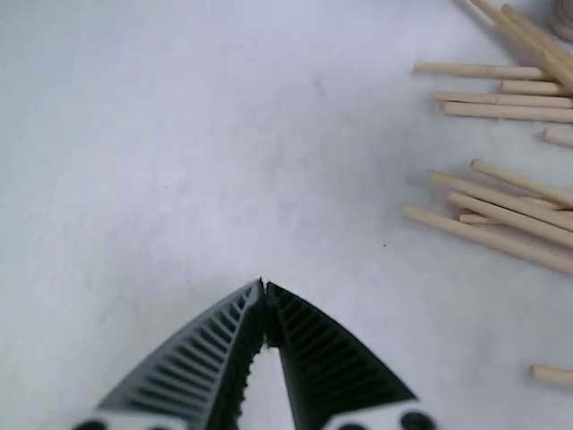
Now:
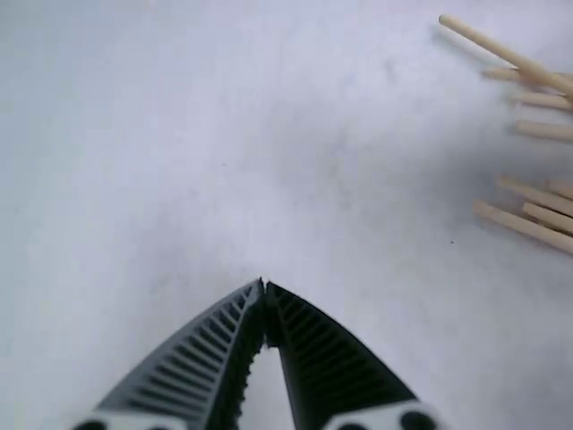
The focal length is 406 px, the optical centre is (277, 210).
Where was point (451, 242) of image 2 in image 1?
[383, 243]
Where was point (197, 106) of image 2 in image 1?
[134, 131]
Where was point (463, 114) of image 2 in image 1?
[385, 121]
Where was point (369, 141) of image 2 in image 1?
[301, 153]
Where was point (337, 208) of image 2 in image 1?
[276, 220]
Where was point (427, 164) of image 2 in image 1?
[356, 171]
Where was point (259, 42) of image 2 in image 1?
[191, 64]
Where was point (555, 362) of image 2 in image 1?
[486, 349]
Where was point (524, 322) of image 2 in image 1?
[454, 314]
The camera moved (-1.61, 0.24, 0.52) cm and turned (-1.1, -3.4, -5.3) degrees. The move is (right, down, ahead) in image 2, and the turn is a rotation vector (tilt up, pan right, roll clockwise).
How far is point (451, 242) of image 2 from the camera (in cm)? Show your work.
Match in image 1: (383, 243)
Lens distortion: small
Without the rotation = (383, 243) rotated by (1.1, 3.4, 5.3) degrees = (406, 247)
Disparity in x = 406 − 451 = -45 px
Pixels from centre = 406 − 277 = 129 px
Depth = (focal length × move right − pixels from centre × move ahead) / disparity = (406 × (-1.61) − 129 × 0.52) / (-45) = (-653.66 − 67.08) / (-45) = -720.74 / (-45) = 16.0 cm
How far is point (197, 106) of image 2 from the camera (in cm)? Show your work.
Match in image 1: (134, 131)
Lens distortion: small
Without the rotation = (134, 131) rotated by (1.1, 3.4, 5.3) degrees = (168, 113)
Disparity in x = 168 − 197 = -29 px
Pixels from centre = 168 − 277 = -109 px
Depth = (focal length × move right − pixels from centre × move ahead) / disparity = (406 × (-1.61) − (-109) × 0.52) / (-29) = (-653.66 − (-56.68)) / (-29) = -596.98 / (-29) = 20.6 cm
